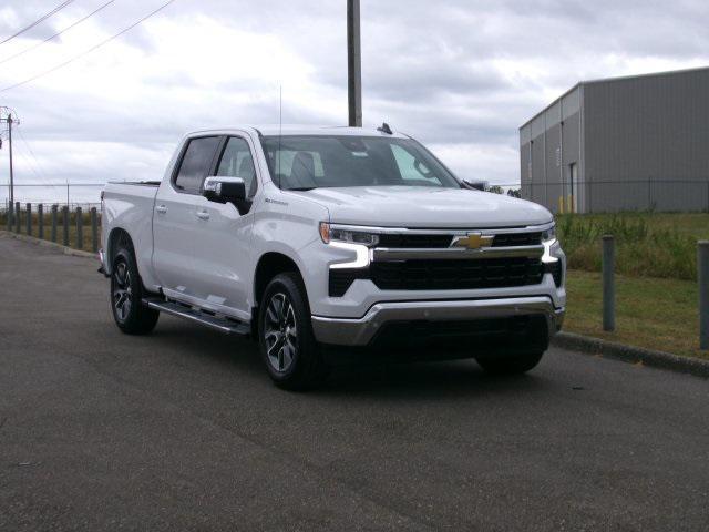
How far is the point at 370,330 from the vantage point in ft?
24.5

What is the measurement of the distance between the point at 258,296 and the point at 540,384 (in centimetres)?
217

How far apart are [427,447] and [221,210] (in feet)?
11.2

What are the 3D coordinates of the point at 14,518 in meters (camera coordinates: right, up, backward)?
(-1.48, -1.10, -5.04)

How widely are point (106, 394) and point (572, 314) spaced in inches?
233

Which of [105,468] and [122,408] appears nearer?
[105,468]

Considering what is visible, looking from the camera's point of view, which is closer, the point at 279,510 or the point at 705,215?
the point at 279,510

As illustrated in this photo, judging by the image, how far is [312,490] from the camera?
548cm

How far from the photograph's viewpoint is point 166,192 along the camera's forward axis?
10289mm

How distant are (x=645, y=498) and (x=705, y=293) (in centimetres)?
438

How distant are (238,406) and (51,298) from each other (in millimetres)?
7958

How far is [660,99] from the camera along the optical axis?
50.2m

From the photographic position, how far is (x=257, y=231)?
8453 mm

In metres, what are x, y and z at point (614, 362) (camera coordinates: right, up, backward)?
(2.15, -0.80, -9.58)

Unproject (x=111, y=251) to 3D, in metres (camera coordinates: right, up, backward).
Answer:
(-2.46, 0.15, -11.73)

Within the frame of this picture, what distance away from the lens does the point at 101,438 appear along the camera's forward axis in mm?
6613

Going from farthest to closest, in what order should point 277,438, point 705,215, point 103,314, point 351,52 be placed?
point 705,215 → point 351,52 → point 103,314 → point 277,438

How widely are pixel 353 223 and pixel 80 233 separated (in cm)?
1906

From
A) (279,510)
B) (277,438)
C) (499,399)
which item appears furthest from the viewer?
(499,399)

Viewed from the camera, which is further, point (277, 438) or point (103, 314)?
point (103, 314)

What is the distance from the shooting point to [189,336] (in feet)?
37.0

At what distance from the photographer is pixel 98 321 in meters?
12.3

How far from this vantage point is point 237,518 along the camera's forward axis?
5.04 m
